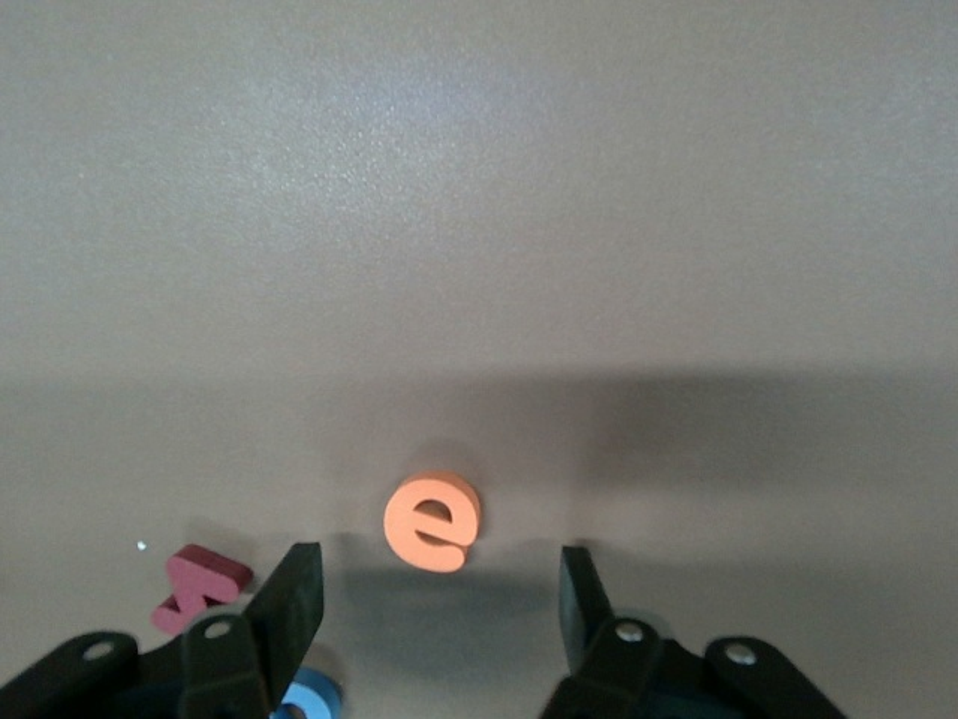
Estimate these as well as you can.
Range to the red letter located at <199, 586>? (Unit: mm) The depth of the red letter located at <199, 586> is 163 millimetres.
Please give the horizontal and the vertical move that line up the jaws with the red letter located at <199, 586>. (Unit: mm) The gripper is lined up with the red letter located at <199, 586> once it moves 69 millimetres left and 4 millimetres down.
